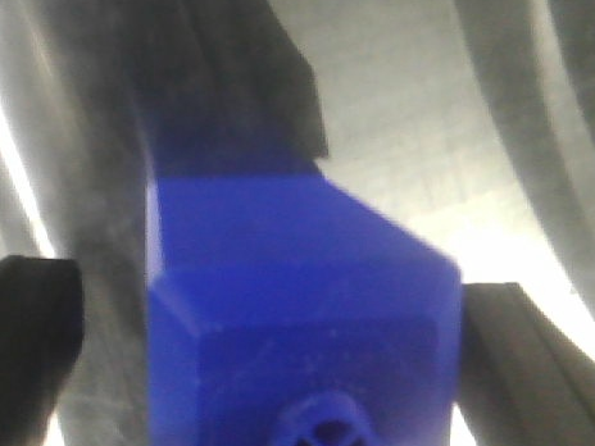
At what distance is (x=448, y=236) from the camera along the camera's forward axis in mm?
166

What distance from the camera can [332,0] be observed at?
145 mm

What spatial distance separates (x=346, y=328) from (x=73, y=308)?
0.171ft

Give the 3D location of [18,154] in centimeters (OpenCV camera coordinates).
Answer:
(-6.3, -1.5, 13.9)

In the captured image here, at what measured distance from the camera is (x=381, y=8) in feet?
0.49

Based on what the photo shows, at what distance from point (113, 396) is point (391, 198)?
84 millimetres

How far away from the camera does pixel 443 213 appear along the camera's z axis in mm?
164

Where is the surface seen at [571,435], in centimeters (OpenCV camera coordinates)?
(3.1, 2.4, 7.8)

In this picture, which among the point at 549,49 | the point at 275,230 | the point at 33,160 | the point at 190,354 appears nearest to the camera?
the point at 190,354

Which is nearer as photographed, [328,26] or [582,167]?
[328,26]

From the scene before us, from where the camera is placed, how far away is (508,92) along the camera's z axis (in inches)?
6.32

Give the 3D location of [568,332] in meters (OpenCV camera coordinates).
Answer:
(0.073, 0.029, 0.181)

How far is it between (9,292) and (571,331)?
0.15 meters

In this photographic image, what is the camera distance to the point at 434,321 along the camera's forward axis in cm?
8.7

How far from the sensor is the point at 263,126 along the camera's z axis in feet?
0.49

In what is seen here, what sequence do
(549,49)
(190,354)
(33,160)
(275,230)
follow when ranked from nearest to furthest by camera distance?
(190,354) < (275,230) < (33,160) < (549,49)

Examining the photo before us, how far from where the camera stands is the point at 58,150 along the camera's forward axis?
14.1cm

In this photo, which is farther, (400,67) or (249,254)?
(400,67)

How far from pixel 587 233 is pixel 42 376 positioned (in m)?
0.14

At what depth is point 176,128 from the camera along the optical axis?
14.4 centimetres

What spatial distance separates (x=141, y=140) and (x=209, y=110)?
17 millimetres

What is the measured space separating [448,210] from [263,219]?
74 mm
